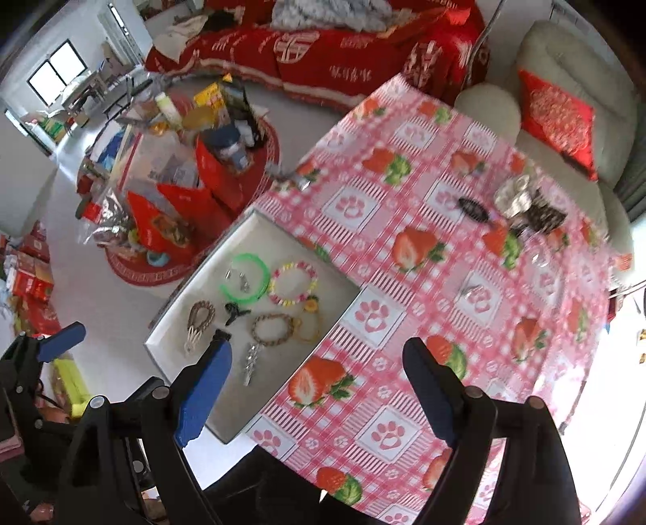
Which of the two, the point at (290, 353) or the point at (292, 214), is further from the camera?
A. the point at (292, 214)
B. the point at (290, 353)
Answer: A
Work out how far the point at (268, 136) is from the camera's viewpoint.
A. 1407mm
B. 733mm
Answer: B
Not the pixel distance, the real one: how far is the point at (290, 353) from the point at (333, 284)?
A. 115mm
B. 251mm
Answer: A
